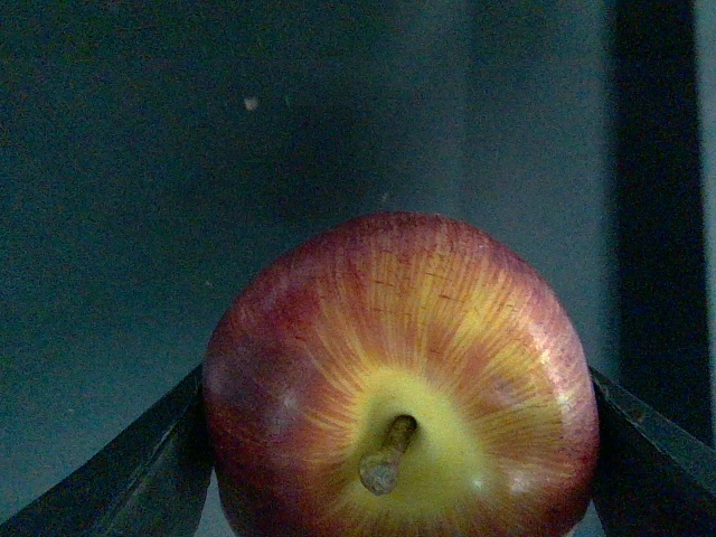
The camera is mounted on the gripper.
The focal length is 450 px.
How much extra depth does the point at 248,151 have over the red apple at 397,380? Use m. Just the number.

0.218

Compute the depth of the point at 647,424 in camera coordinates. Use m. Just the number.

0.074

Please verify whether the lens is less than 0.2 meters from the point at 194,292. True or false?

False

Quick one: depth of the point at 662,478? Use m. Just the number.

0.068

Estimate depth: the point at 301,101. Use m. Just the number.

0.299

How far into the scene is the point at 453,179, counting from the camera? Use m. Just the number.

0.304

